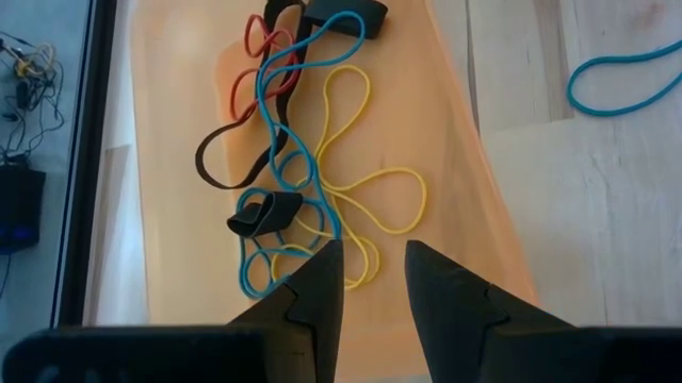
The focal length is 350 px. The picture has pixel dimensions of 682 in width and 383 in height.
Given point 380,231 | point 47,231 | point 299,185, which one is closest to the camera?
point 380,231

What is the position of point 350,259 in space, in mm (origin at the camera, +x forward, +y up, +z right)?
(207, -38, 4)

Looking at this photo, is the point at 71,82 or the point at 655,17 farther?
the point at 71,82

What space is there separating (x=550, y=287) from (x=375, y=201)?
9.8 cm

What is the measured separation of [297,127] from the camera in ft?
0.78

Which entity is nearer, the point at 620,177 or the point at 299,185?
the point at 620,177

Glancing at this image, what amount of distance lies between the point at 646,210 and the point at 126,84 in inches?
16.54

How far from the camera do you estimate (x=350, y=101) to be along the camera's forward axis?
0.728 feet

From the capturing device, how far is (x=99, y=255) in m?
0.33

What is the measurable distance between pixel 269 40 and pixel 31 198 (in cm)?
262.1

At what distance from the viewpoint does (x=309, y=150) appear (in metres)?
0.23

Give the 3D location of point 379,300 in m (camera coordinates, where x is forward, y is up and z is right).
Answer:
(0.197, -0.060, 0.020)

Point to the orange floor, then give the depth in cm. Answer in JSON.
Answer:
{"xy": [368, 144], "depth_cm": 21.2}

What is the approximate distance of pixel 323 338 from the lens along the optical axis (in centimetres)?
6.6

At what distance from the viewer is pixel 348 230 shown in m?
0.21

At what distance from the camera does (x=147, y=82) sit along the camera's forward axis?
1.079 feet

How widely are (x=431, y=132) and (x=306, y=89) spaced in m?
0.09

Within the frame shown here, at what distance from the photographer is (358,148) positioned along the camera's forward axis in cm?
21.5
